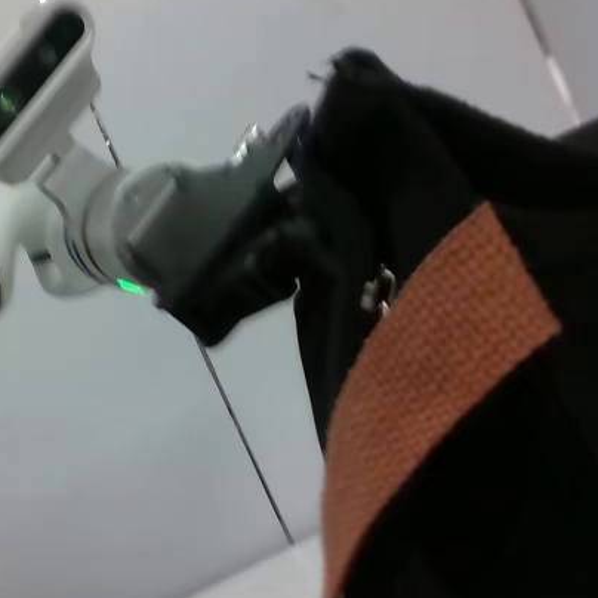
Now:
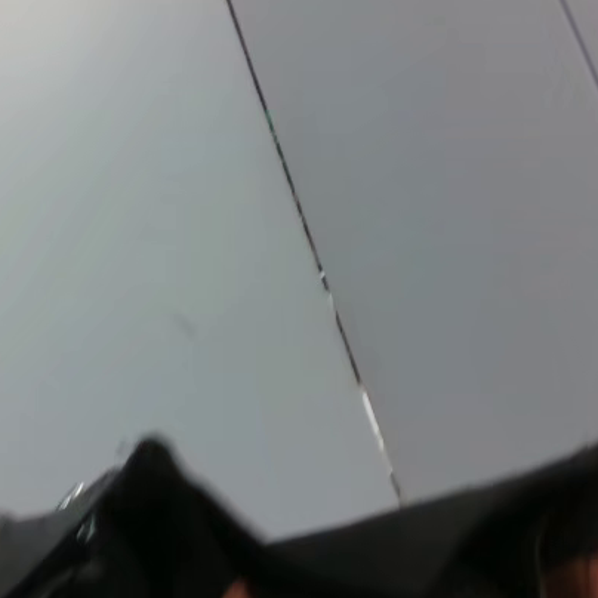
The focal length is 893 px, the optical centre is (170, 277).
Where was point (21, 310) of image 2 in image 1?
[158, 13]
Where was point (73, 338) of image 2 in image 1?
[218, 35]
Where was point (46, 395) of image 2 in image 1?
[200, 102]
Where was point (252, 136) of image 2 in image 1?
out of view
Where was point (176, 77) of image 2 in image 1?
out of view
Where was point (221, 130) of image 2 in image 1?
out of view
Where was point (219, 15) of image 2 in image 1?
out of view
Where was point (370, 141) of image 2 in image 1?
out of view
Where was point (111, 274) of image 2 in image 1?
out of view
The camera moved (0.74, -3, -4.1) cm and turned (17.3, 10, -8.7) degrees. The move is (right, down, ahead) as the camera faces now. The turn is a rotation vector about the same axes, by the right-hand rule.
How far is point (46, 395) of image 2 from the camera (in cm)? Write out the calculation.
In image 1: (200, 102)
Lens distortion: small
Without the rotation = (200, 102) rotated by (-17.3, -10, 8.7) degrees = (49, 368)
Shift in y = 368 - 395 = -27 px
Pixels from centre = 368 - 277 = 91 px
Depth = (focal length · move down - pixels from centre · move ahead) / shift = (893 · (-3) - 91 · (-4.1)) / (-27) = (-2679 - (-373.1)) / (-27) = -2305.9 / (-27) = 85.4 cm
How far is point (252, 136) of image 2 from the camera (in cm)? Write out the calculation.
In image 1: out of view, so can't triangulate
Depth ≈ 97.9 cm
